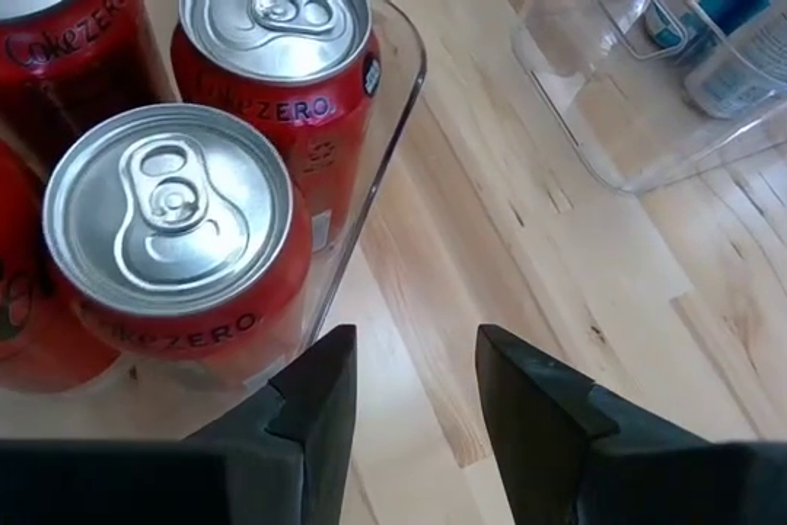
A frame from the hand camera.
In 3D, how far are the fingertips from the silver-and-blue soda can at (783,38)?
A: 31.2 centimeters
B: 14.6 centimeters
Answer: A
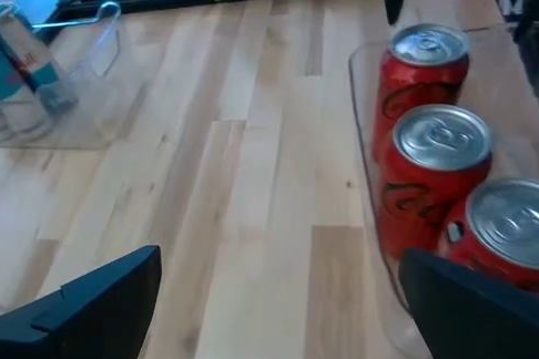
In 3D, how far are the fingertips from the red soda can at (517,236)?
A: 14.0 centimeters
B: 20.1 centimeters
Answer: A
